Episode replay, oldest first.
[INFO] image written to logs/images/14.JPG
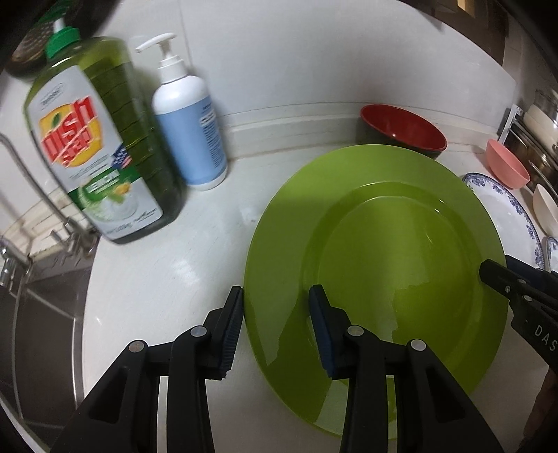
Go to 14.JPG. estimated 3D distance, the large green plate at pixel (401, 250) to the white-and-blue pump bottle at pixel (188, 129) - 21.0 cm
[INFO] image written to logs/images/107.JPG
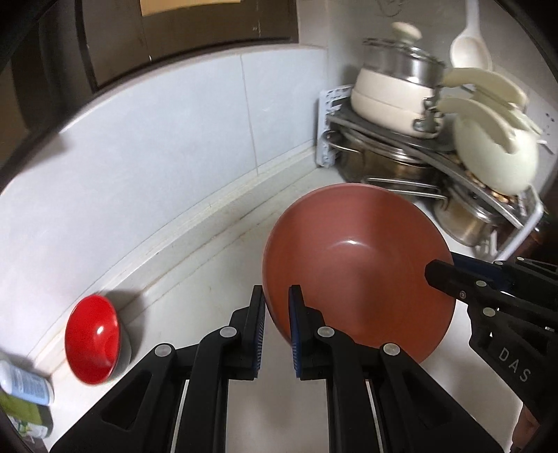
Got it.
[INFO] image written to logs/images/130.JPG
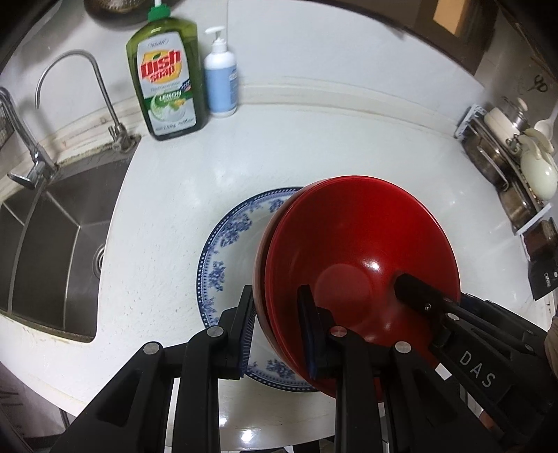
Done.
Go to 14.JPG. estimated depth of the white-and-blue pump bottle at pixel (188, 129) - 17.3 cm
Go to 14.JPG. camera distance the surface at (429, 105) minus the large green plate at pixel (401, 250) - 11.4 cm
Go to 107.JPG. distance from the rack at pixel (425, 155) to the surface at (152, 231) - 39.1 cm
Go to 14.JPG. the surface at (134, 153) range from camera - 14.2 cm
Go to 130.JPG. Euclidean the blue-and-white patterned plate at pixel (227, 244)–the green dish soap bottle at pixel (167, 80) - 26.3 cm
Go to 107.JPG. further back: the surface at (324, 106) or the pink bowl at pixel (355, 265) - the surface at (324, 106)
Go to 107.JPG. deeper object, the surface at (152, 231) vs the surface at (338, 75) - the surface at (338, 75)
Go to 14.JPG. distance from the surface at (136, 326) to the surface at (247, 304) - 12.8 cm
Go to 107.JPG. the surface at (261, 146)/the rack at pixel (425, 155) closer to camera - the rack at pixel (425, 155)
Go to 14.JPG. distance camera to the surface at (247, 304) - 11.1 cm
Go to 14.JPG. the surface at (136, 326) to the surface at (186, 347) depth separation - 8.6 cm
